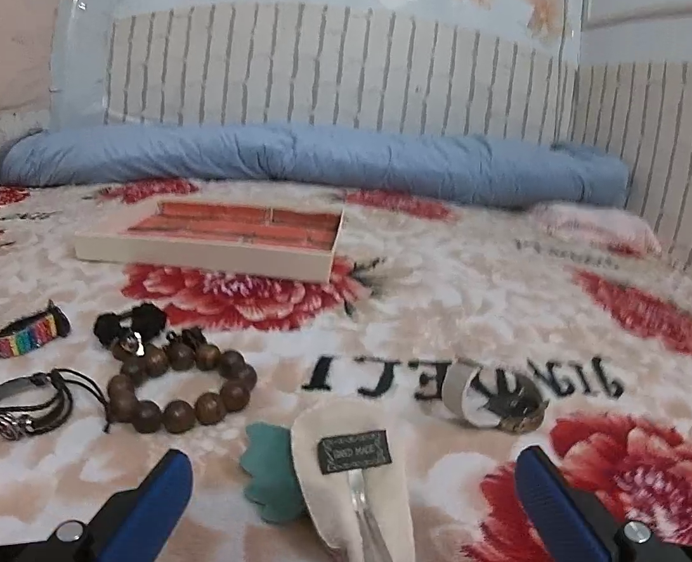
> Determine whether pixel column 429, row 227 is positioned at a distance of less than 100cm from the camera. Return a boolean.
True
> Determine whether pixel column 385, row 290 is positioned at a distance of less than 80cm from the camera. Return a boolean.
True
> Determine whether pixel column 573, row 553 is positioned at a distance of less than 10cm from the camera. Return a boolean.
True
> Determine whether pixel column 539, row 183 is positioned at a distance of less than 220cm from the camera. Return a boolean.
True
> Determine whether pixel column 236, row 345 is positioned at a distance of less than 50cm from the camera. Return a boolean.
True
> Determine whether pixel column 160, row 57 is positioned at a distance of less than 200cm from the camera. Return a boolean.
True
